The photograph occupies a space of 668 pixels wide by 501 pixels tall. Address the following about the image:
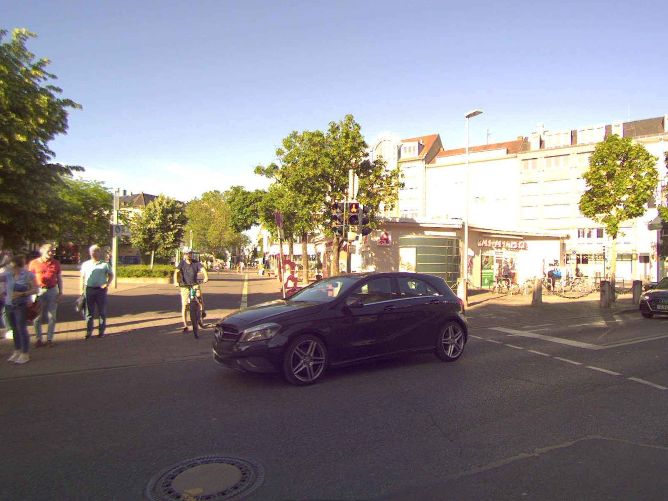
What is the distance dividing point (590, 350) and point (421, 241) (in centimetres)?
1081

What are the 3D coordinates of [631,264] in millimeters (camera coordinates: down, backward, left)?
(1559, -50323, -36145)

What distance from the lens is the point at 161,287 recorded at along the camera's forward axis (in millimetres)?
23937

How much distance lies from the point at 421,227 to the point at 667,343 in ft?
54.0

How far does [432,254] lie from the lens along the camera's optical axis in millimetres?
18065

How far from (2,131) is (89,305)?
4.09 meters

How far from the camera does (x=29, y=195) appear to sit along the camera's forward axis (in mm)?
9558

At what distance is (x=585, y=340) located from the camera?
874 cm

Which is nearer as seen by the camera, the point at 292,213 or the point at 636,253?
the point at 292,213

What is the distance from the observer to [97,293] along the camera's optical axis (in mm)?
8342

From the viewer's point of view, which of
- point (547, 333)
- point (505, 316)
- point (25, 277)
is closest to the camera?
point (25, 277)

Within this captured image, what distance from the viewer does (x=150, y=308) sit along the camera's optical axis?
13.0 metres

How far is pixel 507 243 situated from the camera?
1148 inches

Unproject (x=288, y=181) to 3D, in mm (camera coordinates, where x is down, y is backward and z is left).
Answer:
(-2808, -17427, 1952)

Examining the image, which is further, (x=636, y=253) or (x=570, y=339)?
(x=636, y=253)

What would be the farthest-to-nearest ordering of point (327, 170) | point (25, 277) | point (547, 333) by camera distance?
1. point (327, 170)
2. point (547, 333)
3. point (25, 277)

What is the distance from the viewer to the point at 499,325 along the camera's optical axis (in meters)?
11.5

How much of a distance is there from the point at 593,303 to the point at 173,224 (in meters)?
27.1

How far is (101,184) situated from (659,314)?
63.0 metres

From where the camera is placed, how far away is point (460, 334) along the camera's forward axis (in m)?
6.87

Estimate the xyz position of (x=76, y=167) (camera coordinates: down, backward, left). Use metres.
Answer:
(-2.26, -11.55, 7.29)

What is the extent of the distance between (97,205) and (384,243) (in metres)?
47.5

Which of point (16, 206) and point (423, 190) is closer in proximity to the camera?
point (16, 206)
